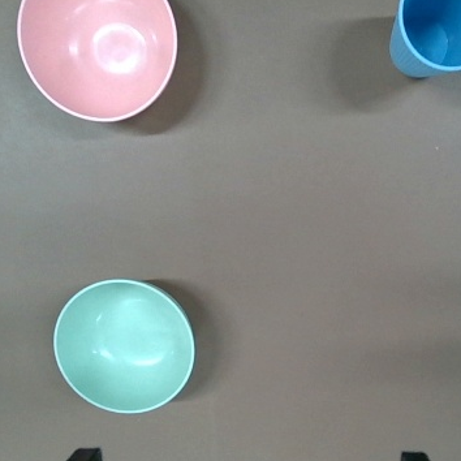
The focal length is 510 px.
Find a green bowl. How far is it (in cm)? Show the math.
Pixel: (123, 335)
Edge pixels: (54, 346), (193, 346)
Span in the image = 193 - 54 = 139 px
True span ~ 13.4 cm
Distance from the camera = focal length * true span / span in the image = 510 * 13.4 / 139 = 49.2 cm
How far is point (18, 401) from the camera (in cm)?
54.9
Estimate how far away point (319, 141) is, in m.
0.492
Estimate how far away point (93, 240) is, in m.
0.513
